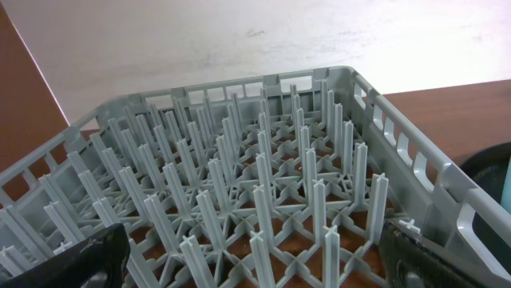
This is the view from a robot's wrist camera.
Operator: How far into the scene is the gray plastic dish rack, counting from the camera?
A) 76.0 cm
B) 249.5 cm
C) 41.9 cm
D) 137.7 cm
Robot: C
